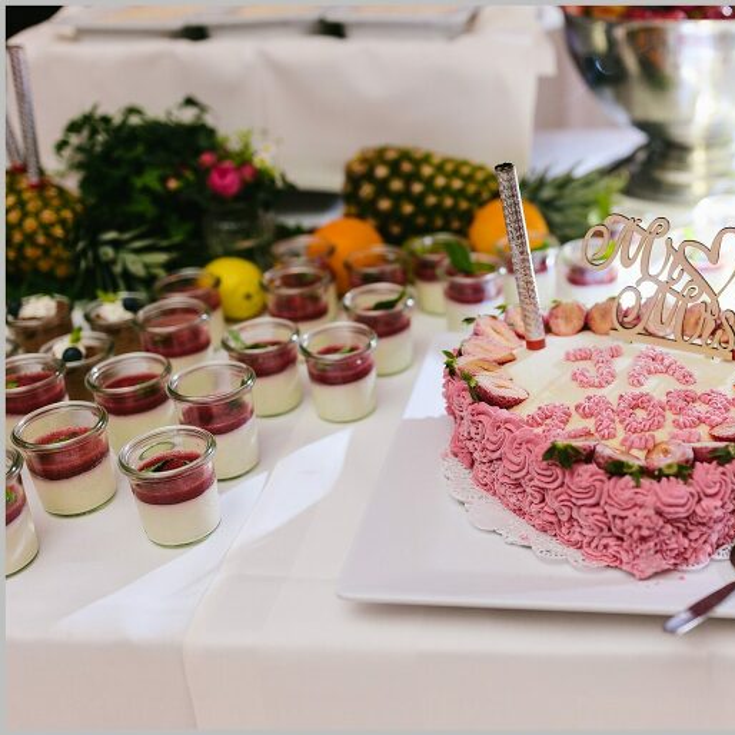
> What is the maximum extent of the pineapple located at 461,192? Round it.
My estimate is 0.3 m.
> between the pineapple located at 461,192 and the white paper doily located at 539,539 which is further from camera
The more distant is the pineapple.
